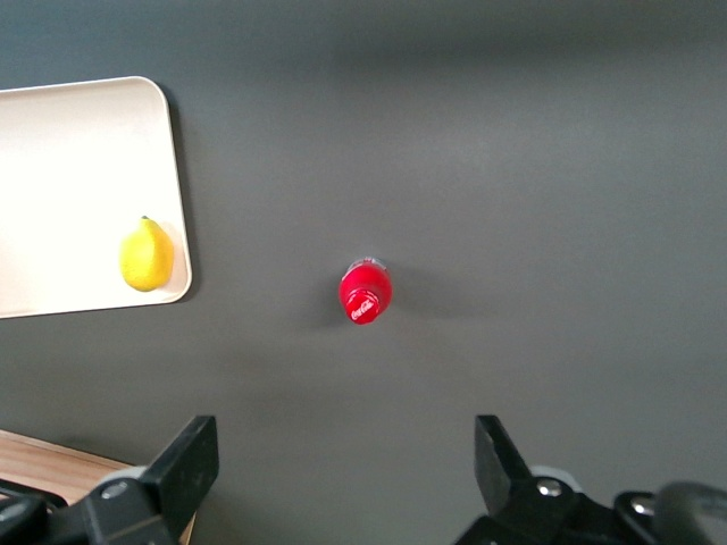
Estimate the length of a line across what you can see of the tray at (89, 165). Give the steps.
Actual span ~ 26.7 cm
Edges: (76, 82), (97, 308)
Span in the image = sqrt((97 - 76)**2 + (308 - 82)**2) = 227 px
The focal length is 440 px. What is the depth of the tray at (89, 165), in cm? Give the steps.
Distance from the camera = focal length * actual span / span in the image = 440 * 26.7 / 227 = 51.8 cm
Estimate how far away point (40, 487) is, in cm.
49.5
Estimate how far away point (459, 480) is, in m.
0.563
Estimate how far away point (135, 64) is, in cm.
50.3
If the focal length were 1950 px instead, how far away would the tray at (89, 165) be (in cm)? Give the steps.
Distance from the camera = focal length * actual span / span in the image = 1950 * 26.7 / 227 = 229.4 cm
